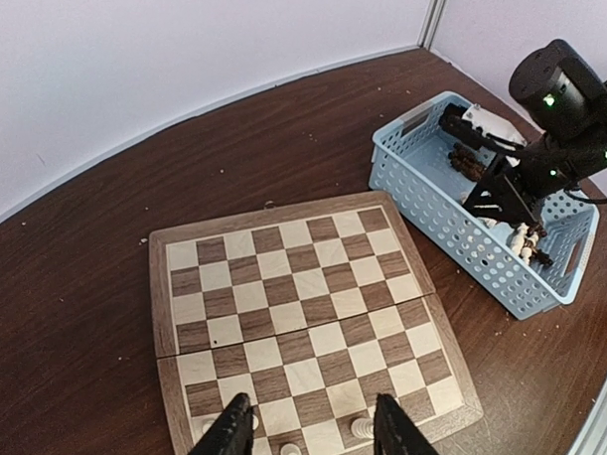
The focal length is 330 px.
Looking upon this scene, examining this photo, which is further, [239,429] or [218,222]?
[218,222]

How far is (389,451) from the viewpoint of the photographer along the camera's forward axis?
7.0 centimetres

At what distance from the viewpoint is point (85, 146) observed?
1.411ft

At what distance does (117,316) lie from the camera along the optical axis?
317 mm

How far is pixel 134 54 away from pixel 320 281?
0.393 metres

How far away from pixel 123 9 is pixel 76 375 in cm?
43.9

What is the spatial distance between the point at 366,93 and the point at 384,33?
231 mm

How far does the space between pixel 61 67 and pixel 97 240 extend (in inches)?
9.32

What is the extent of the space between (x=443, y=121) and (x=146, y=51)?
0.400 metres

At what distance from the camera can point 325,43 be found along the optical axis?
58.6cm

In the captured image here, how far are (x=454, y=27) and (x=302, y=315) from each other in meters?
0.783

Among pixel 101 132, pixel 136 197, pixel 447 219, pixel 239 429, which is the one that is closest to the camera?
pixel 239 429

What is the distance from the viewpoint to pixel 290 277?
13.05 inches

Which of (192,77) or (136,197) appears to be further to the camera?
(192,77)

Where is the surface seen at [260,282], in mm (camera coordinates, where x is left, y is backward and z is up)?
(42, -327, -54)

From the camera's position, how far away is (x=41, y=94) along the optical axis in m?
0.329

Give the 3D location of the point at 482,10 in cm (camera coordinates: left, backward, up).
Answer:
(-41.0, -58.9, 50.8)

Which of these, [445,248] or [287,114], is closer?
[445,248]

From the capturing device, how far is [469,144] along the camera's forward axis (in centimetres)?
31.2

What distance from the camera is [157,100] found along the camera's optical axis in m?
0.463

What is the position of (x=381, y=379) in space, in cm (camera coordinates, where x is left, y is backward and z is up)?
(-7.2, -27.9, -14.0)

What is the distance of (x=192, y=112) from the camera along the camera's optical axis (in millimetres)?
509

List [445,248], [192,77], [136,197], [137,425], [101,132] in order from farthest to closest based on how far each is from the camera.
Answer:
[192,77] → [101,132] → [136,197] → [445,248] → [137,425]
